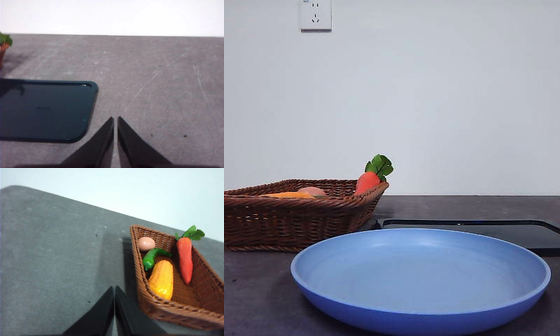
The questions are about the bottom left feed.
What distance is there between the pinkish egg at (146, 243) and the orange-yellow corn at (162, 279)?
=> 0.162 metres
Tell me how far into the scene the green pepper at (152, 258) sits, measured from the camera.
=> 0.374 metres
How far is the brown wicker basket at (206, 288) located from the green pepper at (152, 258)?
=> 0.131 metres
how far away is the brown wicker basket at (206, 288) from the camera in this shot
=> 0.344 metres
